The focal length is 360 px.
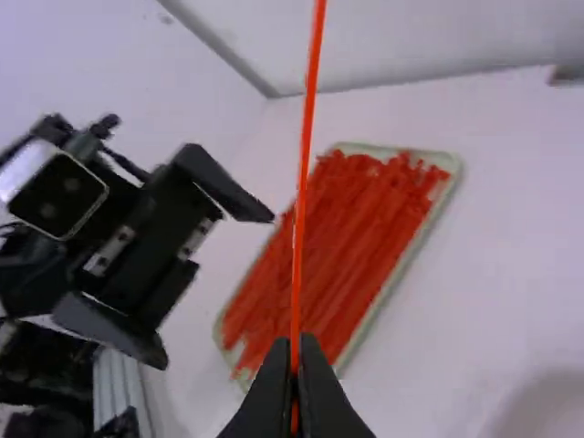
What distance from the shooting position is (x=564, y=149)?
0.324 meters

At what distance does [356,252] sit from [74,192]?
318 mm

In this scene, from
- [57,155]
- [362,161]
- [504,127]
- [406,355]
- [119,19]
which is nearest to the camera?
[57,155]

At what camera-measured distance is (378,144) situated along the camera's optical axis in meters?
0.527

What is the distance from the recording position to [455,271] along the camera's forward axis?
340 millimetres

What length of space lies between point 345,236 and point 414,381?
196 millimetres

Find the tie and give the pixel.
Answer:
[304, 164]

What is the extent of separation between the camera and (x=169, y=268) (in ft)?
0.844

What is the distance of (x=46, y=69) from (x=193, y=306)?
1.893 ft

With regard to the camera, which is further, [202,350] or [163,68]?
[163,68]

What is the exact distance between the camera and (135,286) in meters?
0.247

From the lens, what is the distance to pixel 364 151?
1.773 ft

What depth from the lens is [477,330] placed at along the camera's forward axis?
0.299m

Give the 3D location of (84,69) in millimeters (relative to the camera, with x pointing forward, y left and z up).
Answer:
(765, 451, 331)

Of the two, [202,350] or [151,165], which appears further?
[151,165]

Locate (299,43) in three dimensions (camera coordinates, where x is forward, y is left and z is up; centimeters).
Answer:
(68.3, -1.3, 34.5)

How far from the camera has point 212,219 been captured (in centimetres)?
27.2

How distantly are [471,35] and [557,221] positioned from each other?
0.264 m
